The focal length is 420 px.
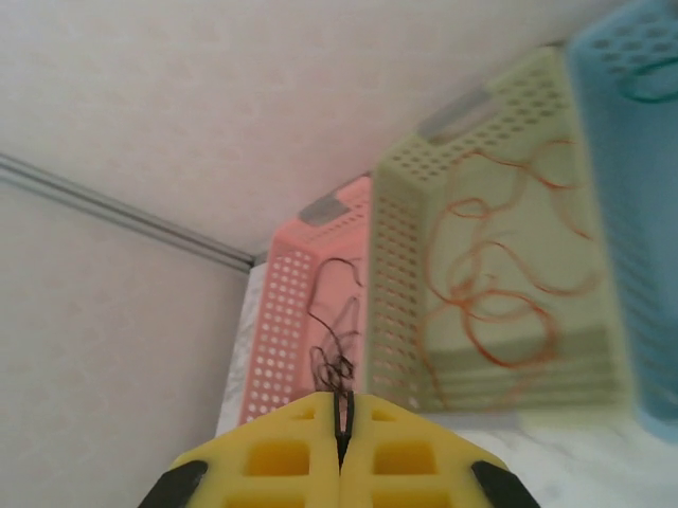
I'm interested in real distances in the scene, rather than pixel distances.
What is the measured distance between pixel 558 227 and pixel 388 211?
17.0 centimetres

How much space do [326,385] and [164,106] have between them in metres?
0.378

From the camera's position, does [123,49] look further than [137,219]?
No

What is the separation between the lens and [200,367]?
0.783 meters

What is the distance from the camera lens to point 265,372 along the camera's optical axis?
1.783ft

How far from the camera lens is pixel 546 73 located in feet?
1.158

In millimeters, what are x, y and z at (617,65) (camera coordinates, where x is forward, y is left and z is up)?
(328, -220, 152)

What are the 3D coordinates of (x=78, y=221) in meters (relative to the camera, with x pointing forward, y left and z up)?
(0.706, 0.442, 0.061)

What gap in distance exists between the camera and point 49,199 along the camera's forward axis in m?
0.681

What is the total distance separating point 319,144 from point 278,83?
10.1 cm

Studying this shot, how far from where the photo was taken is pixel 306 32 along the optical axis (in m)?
0.359

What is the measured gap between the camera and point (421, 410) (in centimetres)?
40.3

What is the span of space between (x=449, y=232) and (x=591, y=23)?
0.716 feet

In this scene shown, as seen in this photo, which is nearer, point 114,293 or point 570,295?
point 570,295

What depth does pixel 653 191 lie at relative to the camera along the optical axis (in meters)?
0.316

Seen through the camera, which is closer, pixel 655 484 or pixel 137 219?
pixel 655 484

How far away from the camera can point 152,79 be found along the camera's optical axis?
43.0 centimetres
